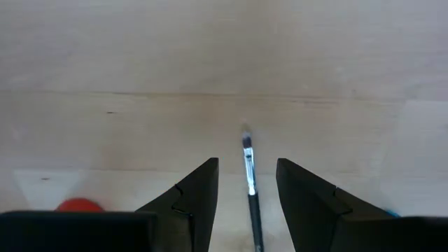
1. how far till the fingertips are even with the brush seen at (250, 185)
around 1.7 centimeters
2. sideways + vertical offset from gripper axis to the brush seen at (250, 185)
0.4 centimeters right, 2.2 centimeters down
